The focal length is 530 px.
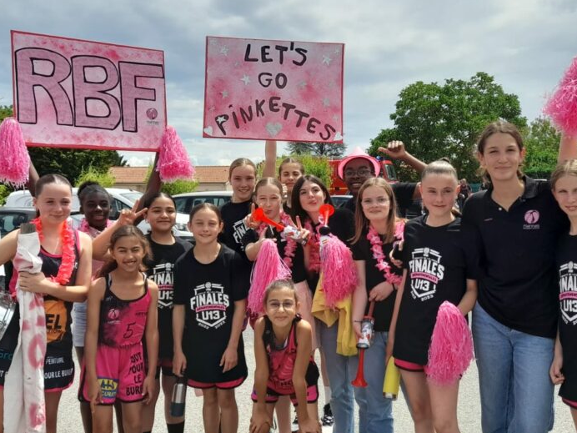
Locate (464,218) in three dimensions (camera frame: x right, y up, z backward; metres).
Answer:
(0.89, -0.01, -2.65)

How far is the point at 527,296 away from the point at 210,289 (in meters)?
1.80

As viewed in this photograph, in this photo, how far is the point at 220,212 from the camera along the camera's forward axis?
386cm

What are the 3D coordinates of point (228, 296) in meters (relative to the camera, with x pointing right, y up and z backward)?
(-0.36, -0.49, -3.29)

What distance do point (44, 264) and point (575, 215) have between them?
2674 mm

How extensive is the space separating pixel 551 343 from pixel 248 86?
9.91 feet

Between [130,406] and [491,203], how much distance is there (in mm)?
2255

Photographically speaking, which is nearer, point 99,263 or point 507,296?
point 507,296

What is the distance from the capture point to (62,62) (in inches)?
158

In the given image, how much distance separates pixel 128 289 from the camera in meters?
3.17

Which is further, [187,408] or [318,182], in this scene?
[187,408]

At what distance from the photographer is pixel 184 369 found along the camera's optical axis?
3260mm

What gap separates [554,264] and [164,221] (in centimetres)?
236

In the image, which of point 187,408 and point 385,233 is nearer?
point 385,233

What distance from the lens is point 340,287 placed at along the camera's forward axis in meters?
3.10

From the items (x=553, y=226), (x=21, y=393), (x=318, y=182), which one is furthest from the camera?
(x=318, y=182)

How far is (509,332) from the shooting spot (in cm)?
241

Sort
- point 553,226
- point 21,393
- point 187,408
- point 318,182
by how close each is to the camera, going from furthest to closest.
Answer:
point 187,408 > point 318,182 > point 21,393 > point 553,226

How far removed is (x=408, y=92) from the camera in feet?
141

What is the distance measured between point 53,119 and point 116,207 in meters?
7.89

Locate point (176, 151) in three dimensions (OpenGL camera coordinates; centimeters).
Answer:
(-82, 48, -400)

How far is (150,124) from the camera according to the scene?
13.7 feet

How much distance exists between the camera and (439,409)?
254cm
